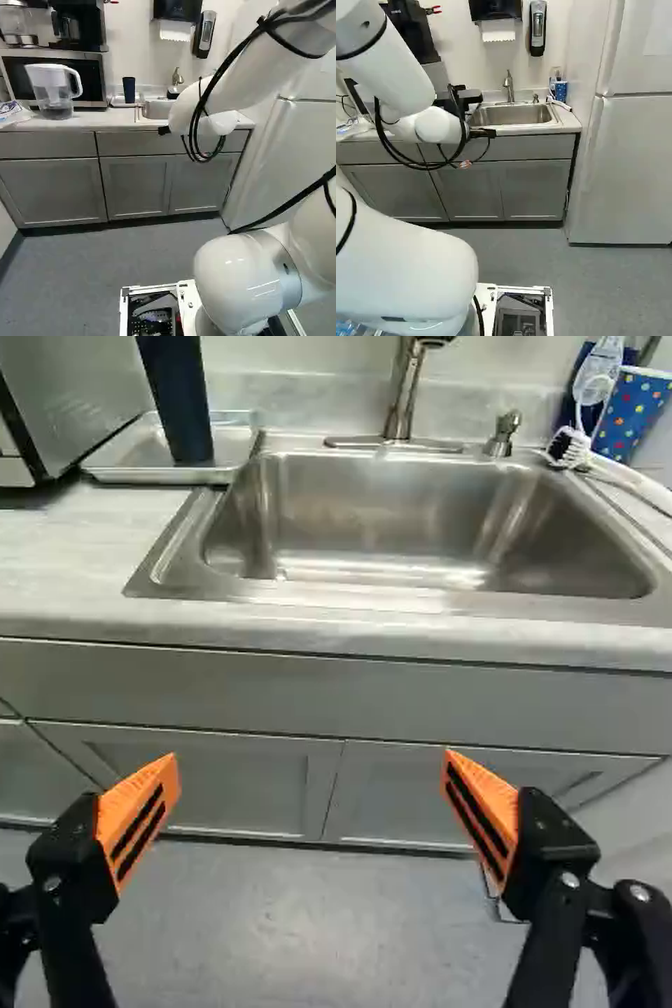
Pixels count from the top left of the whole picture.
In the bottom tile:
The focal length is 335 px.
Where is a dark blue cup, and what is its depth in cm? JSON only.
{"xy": [178, 400], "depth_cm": 47.6}
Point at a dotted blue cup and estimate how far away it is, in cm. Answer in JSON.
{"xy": [633, 410], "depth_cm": 49.8}
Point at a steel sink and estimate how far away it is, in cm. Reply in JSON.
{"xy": [434, 527], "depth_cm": 67.4}
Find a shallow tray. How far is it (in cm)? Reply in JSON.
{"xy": [113, 455], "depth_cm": 51.0}
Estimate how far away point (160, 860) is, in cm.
91.2
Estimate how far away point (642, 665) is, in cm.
32.1
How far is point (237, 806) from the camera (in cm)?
71.7
